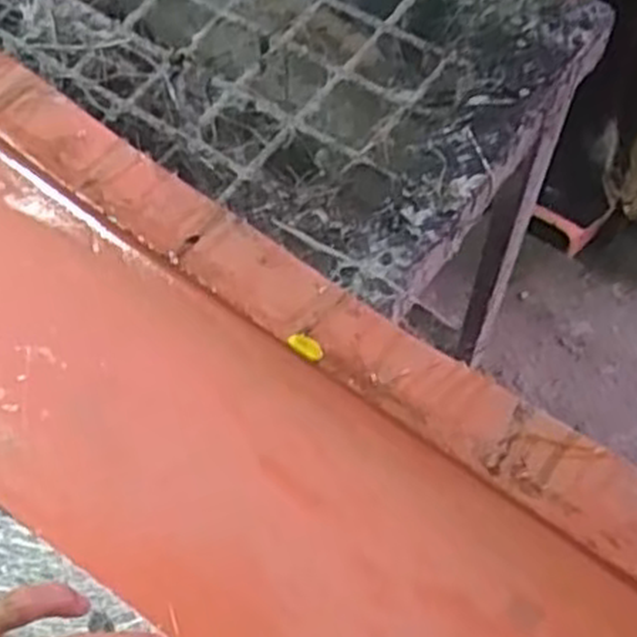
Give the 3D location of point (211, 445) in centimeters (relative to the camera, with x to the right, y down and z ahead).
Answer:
(-5.3, 6.3, 43.9)

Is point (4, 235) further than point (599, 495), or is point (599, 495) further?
point (4, 235)

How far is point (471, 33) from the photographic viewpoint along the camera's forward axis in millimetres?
645

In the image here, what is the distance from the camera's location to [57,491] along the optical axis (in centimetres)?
43.3

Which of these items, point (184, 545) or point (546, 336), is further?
point (546, 336)

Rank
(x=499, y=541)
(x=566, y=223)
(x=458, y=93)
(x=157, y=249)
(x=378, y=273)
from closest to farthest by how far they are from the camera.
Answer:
(x=499, y=541)
(x=157, y=249)
(x=378, y=273)
(x=458, y=93)
(x=566, y=223)

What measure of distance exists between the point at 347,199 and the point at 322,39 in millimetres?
147

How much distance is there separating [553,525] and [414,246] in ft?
0.660

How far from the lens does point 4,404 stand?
0.445 metres

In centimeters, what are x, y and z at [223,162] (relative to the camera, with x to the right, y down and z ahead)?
(-6.3, -10.4, 60.0)

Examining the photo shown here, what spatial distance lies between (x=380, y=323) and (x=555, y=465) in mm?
109

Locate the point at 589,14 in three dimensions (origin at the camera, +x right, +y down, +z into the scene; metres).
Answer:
(0.187, -0.209, 0.626)

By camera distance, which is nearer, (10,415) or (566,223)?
(10,415)

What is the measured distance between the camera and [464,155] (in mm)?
575

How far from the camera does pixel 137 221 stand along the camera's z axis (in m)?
0.476

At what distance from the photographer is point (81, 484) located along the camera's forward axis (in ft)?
1.424

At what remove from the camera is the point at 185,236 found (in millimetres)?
470

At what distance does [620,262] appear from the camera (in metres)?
1.448

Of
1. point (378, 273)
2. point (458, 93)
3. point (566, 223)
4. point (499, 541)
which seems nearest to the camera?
point (499, 541)

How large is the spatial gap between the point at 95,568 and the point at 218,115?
1.081 ft

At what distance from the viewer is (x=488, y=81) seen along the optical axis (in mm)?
607

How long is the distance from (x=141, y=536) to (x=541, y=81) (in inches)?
15.57

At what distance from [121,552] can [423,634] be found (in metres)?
0.148
